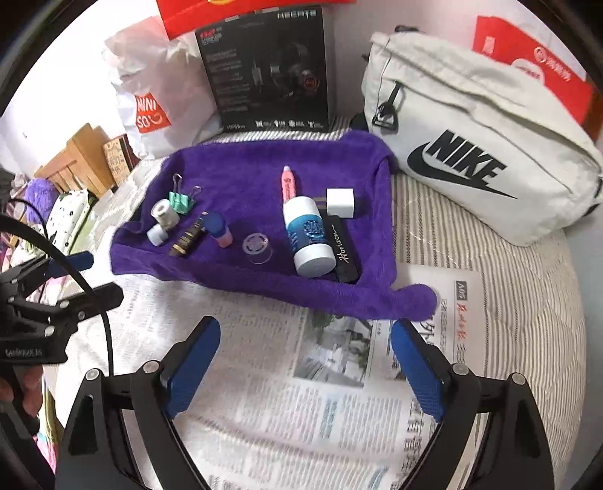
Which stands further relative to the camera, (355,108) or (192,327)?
(355,108)

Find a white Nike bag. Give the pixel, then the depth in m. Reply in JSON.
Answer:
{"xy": [471, 151], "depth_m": 0.187}

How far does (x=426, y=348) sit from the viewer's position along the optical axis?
3.23 inches

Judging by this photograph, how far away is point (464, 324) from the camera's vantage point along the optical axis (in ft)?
0.575

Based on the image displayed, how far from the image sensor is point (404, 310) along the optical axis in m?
0.173

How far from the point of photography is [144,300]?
0.744 ft

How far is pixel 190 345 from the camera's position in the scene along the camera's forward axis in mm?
81

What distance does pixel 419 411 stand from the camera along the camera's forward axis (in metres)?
0.146

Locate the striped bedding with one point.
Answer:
(509, 302)

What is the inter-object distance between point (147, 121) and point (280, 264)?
36.4cm

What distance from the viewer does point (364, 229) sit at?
0.799 ft

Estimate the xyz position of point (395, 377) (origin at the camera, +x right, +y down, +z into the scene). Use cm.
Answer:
(7.5, 10.2, 16.7)

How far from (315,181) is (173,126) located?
0.291 metres

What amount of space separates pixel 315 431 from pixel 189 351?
0.446 ft

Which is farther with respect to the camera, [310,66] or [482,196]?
[310,66]

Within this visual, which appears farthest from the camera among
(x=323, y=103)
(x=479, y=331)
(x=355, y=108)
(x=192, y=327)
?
(x=355, y=108)

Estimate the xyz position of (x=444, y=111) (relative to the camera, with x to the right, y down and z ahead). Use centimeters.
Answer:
(15.4, -16.3, 18.7)

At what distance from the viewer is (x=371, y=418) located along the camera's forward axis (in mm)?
150

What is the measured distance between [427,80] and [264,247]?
26.9 centimetres

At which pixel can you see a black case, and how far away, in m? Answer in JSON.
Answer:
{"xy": [344, 249], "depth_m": 0.220}
